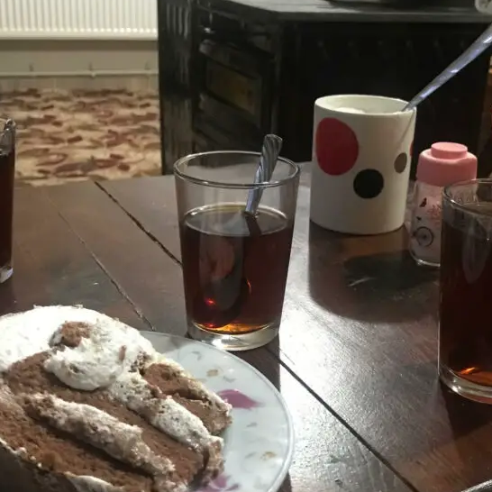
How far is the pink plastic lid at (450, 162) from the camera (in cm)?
72.5
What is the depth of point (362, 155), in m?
0.78
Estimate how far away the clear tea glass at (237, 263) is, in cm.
56.4
